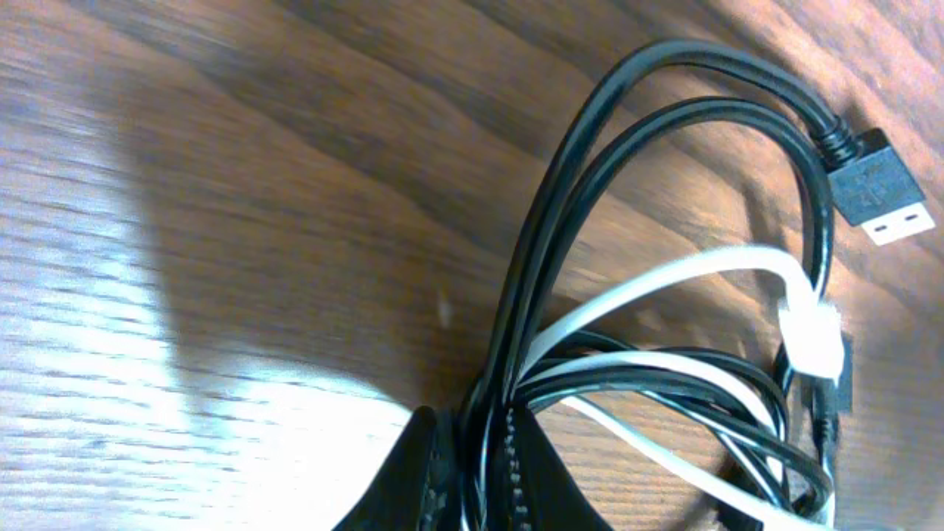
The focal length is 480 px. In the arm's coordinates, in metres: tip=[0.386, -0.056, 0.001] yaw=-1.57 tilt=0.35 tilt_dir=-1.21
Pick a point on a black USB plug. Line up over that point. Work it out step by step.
Black USB plug: pixel (876, 191)
Going straight down, the gripper lands at: (455, 403)
Gap right in the image ≈ 0.098 m
Gap up in the image ≈ 0.044 m
Image right, in the arm's axes = (cos(yaw), sin(yaw)) = (cos(-1.57), sin(-1.57)) = (0.001, -1.000)
Image up, in the arm's axes = (-sin(yaw), cos(yaw)) = (1.000, 0.001)
Move = gap right * image right + gap up * image up = 0.098 * (0.001, -1.000) + 0.044 * (1.000, 0.001) = (0.044, -0.098) m
New position = tip + move = (0.386, -0.056) + (0.044, -0.098) = (0.430, -0.154) m
Distance to move = sqrt(0.044^2 + (-0.098)^2) = 0.107 m
Lined up to begin with (within 0.02 m)? 0.107 >= 0.02, so no
